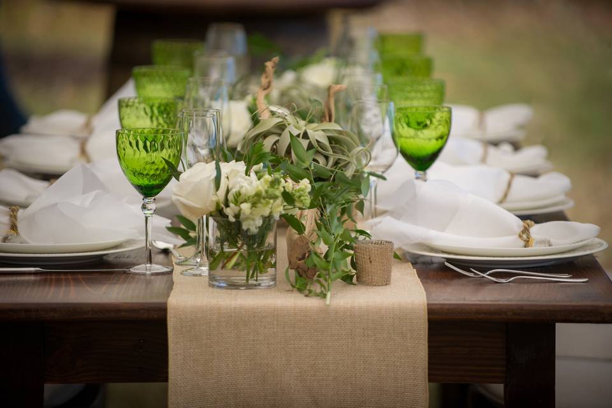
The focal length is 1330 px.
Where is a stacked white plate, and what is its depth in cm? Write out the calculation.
Pixel: (510, 253)
Edges: (407, 251), (606, 247)
Size in the image = √((606 - 407)² + (251 - 247)²) = 199 px
Actual size ≈ 26.2 cm
Depth = focal length · actual size / size in the image = 1330 · 26.2 / 199 = 175.1 cm
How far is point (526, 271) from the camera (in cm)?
172.4
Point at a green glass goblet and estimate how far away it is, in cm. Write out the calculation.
Pixel: (148, 175)
Edges: (149, 128), (149, 273)
Size in the image = 273 - 128 = 145 px
Actual size ≈ 18.7 cm
Depth = focal length · actual size / size in the image = 1330 · 18.7 / 145 = 171.5 cm
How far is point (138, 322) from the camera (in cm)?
163.9
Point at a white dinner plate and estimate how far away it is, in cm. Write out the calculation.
Pixel: (508, 250)
Edges: (428, 245), (592, 239)
Size in the image = √((592 - 428)² + (245 - 239)²) = 164 px
Actual size ≈ 21.6 cm
Depth = focal length · actual size / size in the image = 1330 · 21.6 / 164 = 175.2 cm
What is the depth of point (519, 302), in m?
1.60
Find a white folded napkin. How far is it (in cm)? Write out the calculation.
Pixel: (464, 220)
Edges: (374, 220), (596, 235)
Size in the image = √((596 - 374)² + (235 - 220)²) = 223 px
Actual size ≈ 30.4 cm
Depth = focal length · actual size / size in the image = 1330 · 30.4 / 223 = 181.3 cm
